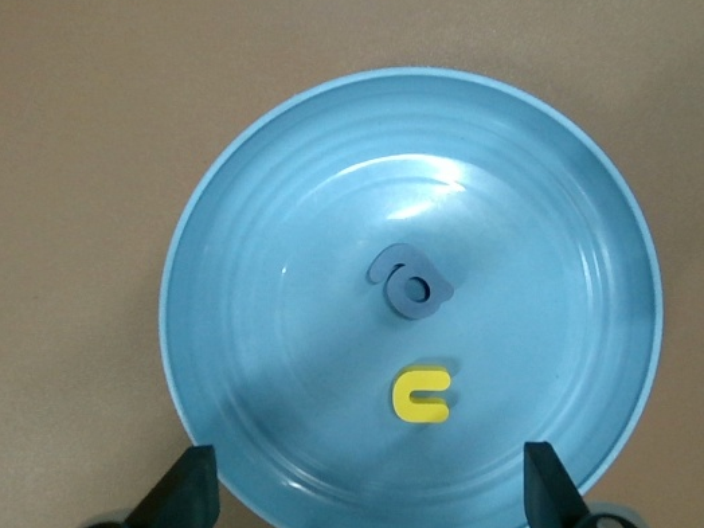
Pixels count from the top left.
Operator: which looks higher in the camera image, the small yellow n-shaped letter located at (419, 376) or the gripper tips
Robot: The small yellow n-shaped letter located at (419, 376)
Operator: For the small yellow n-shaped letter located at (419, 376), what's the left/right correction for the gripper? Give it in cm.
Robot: Right 1.7 cm
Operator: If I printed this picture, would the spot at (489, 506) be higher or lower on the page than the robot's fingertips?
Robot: Lower
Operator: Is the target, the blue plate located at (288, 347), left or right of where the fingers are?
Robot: Left
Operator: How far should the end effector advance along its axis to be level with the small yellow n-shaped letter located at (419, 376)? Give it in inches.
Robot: 2.2 in
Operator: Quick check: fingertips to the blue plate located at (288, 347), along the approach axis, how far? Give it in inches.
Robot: 2.4 in
